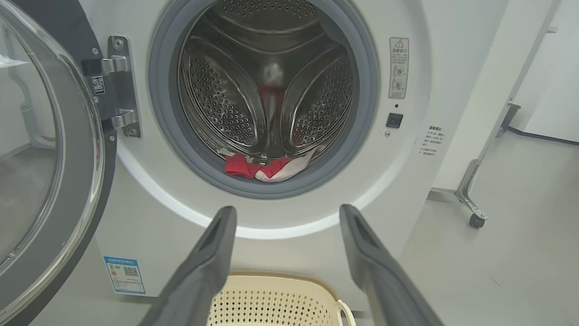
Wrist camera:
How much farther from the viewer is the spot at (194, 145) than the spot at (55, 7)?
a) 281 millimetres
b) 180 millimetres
b) 180 millimetres

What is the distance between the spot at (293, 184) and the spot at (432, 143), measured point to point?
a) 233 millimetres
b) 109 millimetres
a) 233 millimetres

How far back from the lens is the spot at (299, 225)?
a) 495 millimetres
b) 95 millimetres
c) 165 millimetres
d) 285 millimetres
a) 495 millimetres

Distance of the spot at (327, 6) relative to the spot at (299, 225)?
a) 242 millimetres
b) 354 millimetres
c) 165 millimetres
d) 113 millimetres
b) 354 millimetres

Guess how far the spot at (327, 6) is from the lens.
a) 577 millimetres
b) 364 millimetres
b) 364 millimetres

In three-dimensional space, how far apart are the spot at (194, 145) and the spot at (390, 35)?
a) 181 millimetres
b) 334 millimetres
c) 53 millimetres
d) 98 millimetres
b) 334 millimetres

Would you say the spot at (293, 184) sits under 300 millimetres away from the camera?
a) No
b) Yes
a) No

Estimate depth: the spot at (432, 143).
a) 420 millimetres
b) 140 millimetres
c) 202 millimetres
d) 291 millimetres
a) 420 millimetres

